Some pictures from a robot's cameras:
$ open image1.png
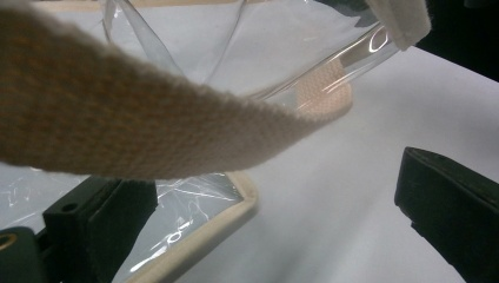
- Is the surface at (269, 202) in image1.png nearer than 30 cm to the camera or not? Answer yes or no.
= yes
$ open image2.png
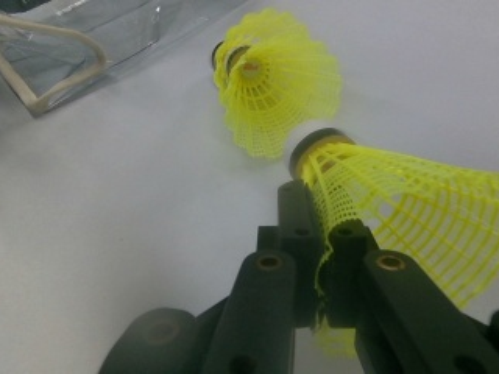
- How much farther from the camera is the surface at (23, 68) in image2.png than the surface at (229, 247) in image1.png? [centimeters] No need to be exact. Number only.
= 19
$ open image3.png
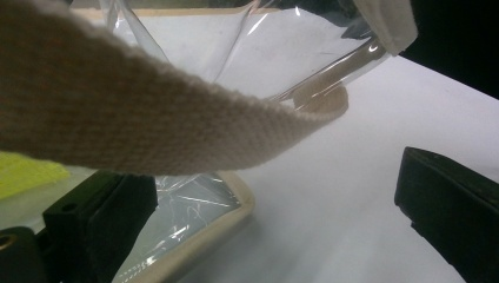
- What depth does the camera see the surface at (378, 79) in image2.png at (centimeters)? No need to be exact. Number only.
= 21
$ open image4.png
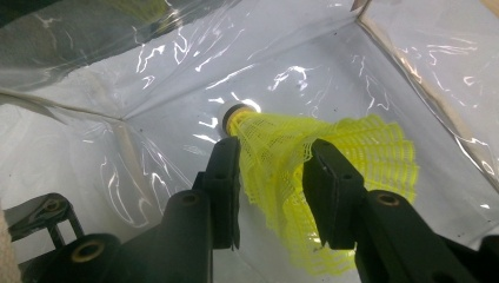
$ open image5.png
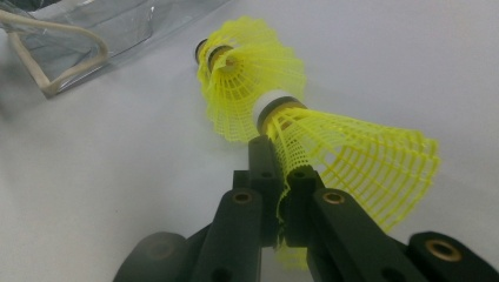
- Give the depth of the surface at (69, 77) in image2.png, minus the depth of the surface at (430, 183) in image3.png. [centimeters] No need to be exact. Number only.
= 21
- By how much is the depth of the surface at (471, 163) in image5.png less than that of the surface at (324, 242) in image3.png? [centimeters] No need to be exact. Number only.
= 3
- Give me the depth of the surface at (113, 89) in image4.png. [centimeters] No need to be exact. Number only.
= 22
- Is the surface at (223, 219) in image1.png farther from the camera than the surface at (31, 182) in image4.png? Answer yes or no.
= no
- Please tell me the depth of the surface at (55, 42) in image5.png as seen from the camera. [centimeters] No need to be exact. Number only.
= 31
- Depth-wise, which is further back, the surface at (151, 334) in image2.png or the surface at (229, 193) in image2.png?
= surface at (229, 193) in image2.png
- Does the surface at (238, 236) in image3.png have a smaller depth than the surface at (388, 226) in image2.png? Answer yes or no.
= no
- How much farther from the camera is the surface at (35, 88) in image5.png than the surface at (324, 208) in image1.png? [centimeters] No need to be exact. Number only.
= 7
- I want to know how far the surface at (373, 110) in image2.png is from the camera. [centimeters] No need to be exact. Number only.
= 20
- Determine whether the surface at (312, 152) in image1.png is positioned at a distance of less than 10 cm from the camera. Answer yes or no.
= no
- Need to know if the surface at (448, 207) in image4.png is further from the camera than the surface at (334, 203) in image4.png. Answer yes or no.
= yes
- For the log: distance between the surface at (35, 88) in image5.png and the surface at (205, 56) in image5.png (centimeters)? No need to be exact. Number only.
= 20
